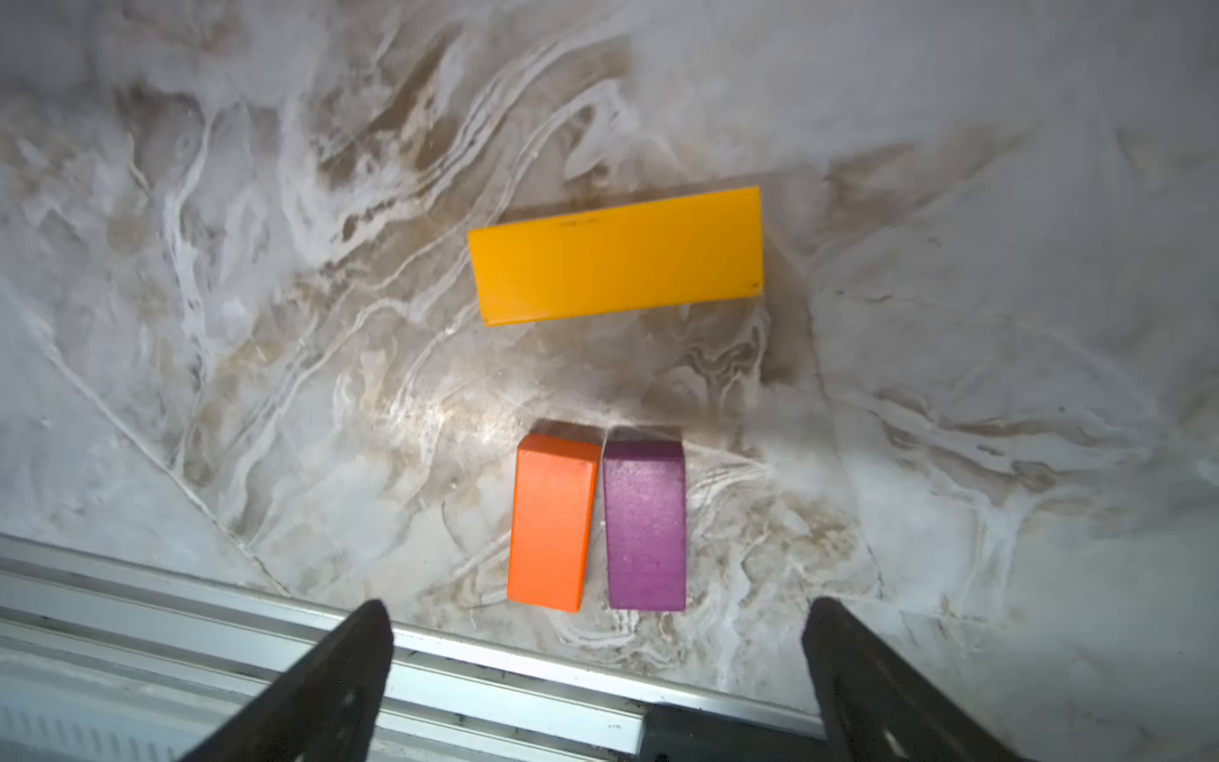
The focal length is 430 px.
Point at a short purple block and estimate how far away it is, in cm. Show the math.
Position in the image: (646, 524)
Endpoints: (641, 435), (647, 611)
Span in the image = √((647 − 641)² + (611 − 435)²) = 176 px
Actual span ≈ 6.2 cm
Distance from the camera = focal length × actual span / span in the image = 430 × 6.2 / 176 = 15.1 cm
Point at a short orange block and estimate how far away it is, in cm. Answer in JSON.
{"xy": [550, 521], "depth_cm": 15.7}
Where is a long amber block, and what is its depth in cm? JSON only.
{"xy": [618, 254], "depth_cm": 13.2}
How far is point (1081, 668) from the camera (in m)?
0.163
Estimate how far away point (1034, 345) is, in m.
0.139
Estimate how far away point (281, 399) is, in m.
0.173
